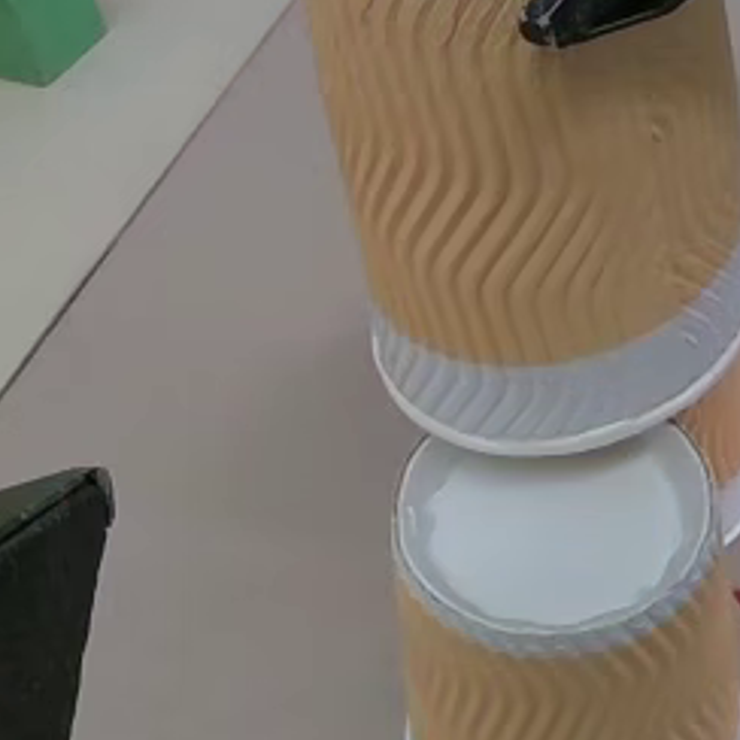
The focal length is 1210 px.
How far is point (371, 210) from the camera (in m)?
0.180
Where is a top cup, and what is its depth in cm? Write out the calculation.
Pixel: (517, 165)
Opposite edges: (338, 144), (733, 61)
Apparent span = √((733 − 338)² + (144 − 61)²) = 404 px
Real span ≈ 5.8 cm
Depth = focal length × real span / apparent span = 1210 × 5.8 / 404 = 17.4 cm
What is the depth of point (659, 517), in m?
0.193
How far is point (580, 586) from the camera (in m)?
0.188
